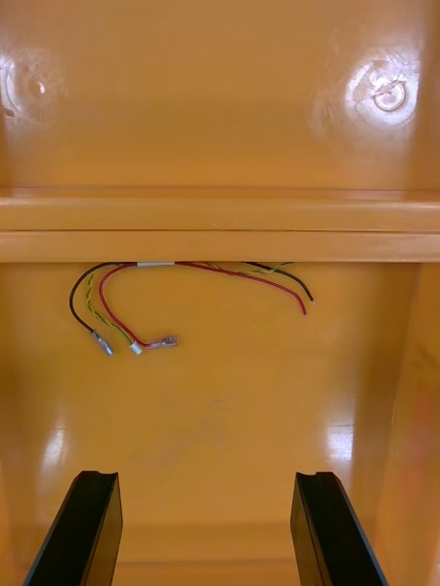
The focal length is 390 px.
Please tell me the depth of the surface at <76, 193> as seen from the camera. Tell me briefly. Close to 20 centimetres.
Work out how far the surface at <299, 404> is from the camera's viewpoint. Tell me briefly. Close to 29 centimetres.
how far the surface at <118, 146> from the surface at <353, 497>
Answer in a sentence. My estimate is 32 centimetres.
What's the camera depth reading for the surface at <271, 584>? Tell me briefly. Depth: 32 centimetres.
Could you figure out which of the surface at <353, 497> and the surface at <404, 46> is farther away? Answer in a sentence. The surface at <353, 497>, it's more distant.
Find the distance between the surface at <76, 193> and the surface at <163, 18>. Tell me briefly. Around 11 centimetres, point to point.
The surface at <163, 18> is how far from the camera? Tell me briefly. 21 centimetres from the camera.
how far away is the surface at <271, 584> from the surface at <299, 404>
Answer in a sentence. I get 17 centimetres.
